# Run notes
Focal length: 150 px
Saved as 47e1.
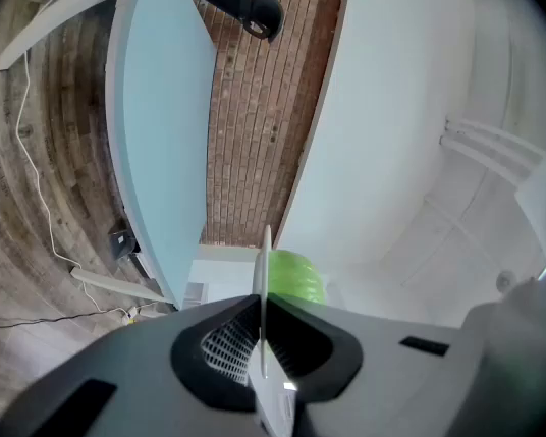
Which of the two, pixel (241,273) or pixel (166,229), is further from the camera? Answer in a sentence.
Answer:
Pixel (241,273) is further.
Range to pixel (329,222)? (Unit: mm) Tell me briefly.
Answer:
Around 1316 mm.
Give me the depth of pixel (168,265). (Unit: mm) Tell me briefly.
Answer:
Roughly 479 mm from the viewpoint.
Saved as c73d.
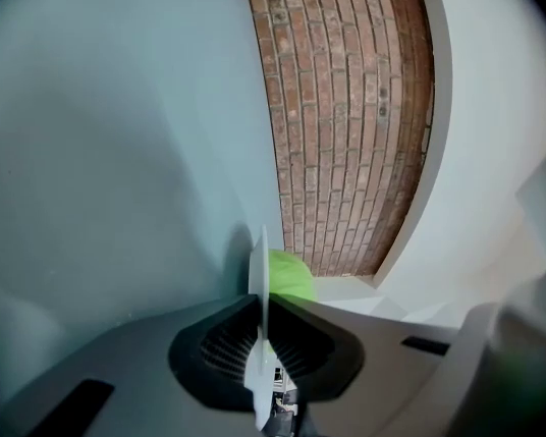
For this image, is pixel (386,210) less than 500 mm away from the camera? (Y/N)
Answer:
N
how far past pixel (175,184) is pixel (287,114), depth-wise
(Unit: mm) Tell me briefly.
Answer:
by 413 mm
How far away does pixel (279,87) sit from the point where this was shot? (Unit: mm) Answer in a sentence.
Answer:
Pixel (279,87) sits about 436 mm away.
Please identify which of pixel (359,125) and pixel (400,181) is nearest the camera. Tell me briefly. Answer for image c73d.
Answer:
Should be pixel (359,125).
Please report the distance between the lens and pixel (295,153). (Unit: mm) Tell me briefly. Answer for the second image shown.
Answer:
577 mm.
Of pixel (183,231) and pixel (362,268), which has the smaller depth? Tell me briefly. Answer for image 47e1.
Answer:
Pixel (183,231), I think.
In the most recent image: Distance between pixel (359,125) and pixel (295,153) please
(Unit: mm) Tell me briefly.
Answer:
roughly 265 mm
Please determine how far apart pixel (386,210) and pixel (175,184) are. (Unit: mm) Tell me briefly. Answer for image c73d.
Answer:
roughly 887 mm
